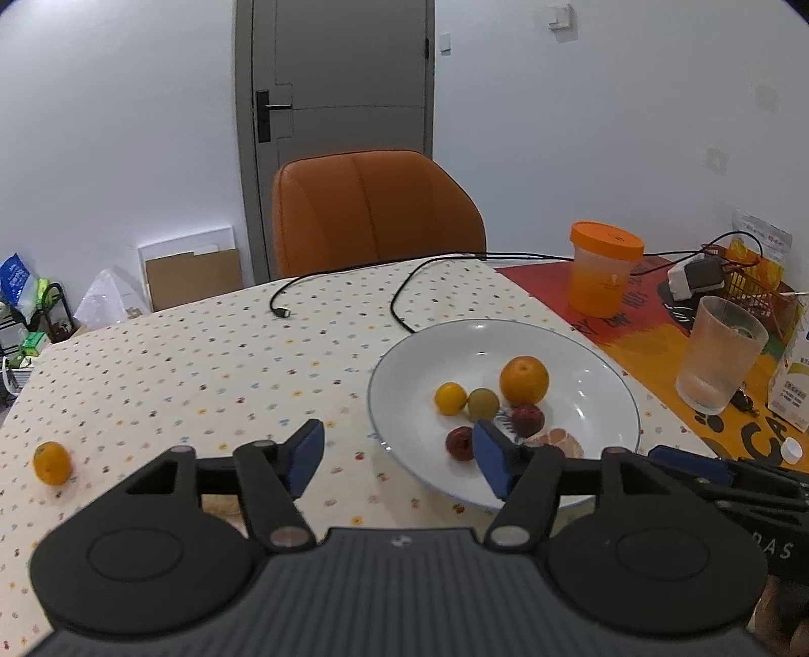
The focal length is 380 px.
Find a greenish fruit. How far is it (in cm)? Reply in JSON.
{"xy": [483, 405], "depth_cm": 27.6}
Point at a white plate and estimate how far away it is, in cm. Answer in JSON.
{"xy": [597, 384], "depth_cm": 28.9}
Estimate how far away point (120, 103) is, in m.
0.996
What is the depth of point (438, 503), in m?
0.230
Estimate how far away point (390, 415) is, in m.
0.263
